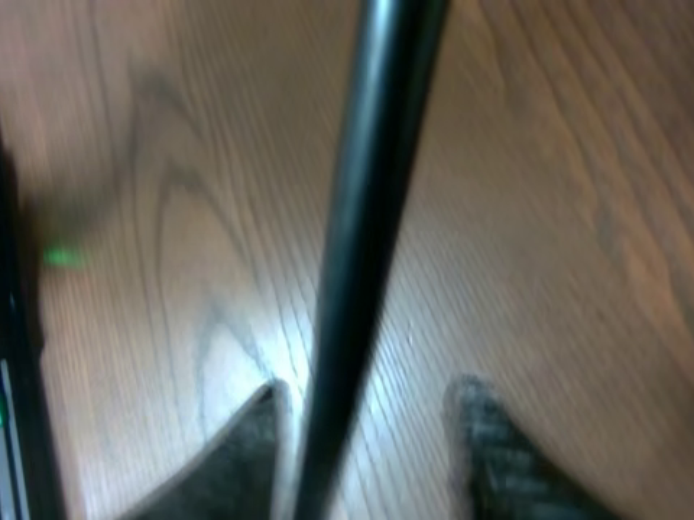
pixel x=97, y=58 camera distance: 404mm
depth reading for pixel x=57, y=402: 352mm
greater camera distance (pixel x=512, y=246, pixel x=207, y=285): Pixel x=207, y=285
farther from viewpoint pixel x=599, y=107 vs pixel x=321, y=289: Pixel x=321, y=289
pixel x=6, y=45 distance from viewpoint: 470mm
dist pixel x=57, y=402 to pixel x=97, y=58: 283mm
